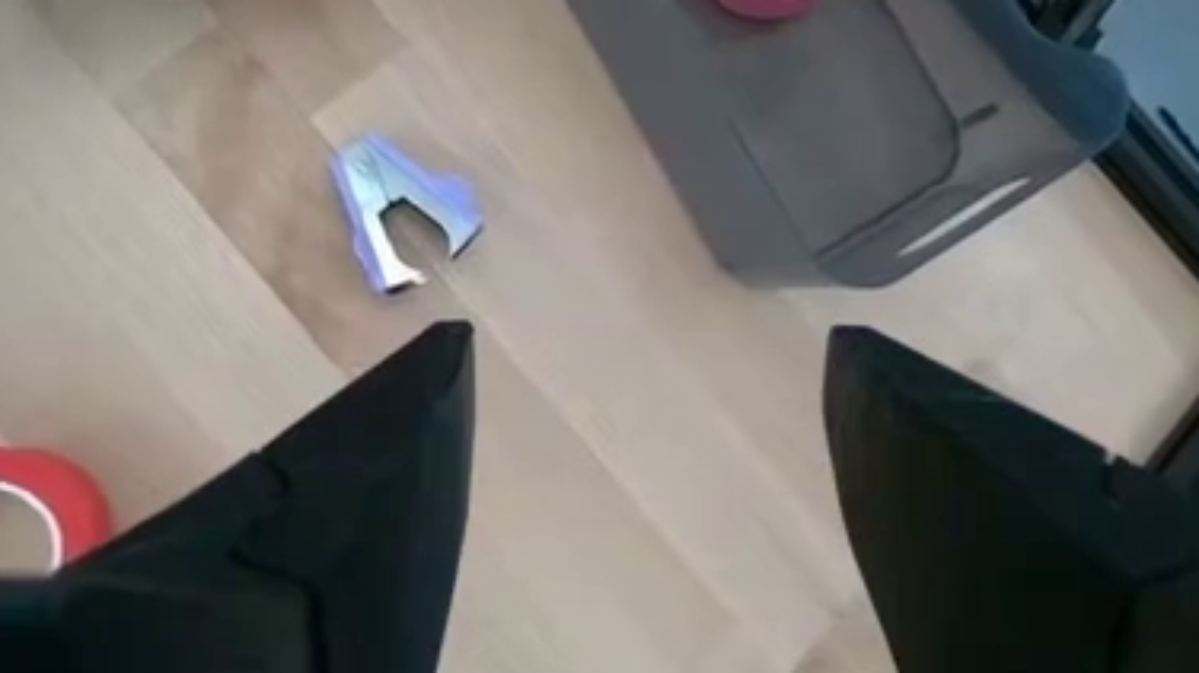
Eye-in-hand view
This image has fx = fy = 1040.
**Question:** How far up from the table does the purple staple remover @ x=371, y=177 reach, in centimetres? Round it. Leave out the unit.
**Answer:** 2

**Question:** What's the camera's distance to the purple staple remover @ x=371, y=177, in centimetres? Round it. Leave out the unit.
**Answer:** 36

